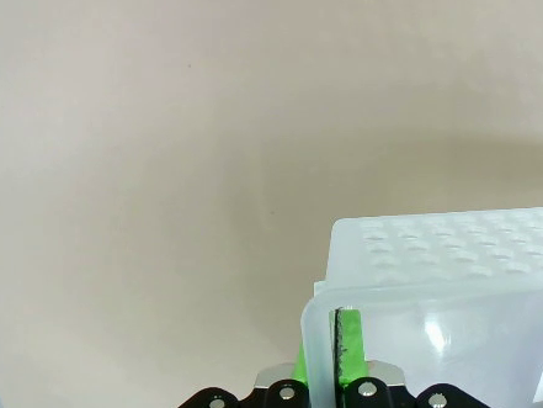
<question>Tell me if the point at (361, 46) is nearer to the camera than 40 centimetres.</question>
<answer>yes</answer>
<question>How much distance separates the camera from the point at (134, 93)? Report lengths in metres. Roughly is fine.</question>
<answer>around 0.25 metres</answer>
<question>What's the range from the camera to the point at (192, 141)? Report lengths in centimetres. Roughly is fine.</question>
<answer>around 25 centimetres</answer>
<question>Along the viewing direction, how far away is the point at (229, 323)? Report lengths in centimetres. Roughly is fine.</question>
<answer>around 28 centimetres</answer>
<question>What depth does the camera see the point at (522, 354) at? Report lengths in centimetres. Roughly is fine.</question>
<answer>around 19 centimetres</answer>
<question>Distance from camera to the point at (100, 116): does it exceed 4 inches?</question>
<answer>yes</answer>
